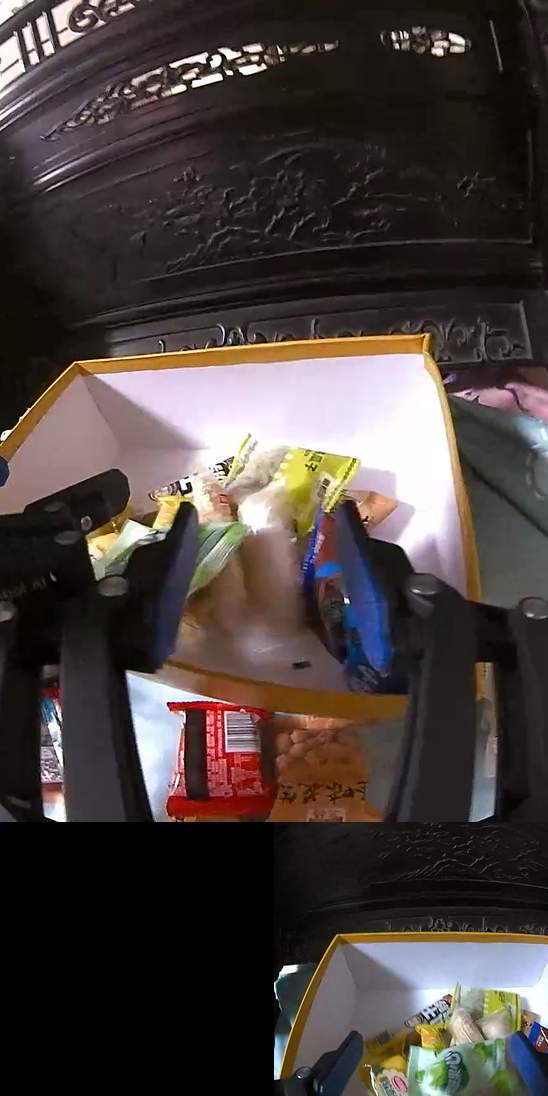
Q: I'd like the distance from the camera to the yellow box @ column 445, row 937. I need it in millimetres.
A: 251
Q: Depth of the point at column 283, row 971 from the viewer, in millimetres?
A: 374
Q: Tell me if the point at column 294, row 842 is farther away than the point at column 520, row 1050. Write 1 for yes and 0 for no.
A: 1
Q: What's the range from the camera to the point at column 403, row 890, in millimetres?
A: 305
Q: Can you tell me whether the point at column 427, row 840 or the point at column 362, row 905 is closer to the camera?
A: point at column 427, row 840
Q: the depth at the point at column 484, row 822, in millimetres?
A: 225
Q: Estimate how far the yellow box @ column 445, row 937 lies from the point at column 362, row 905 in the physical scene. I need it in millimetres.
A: 158
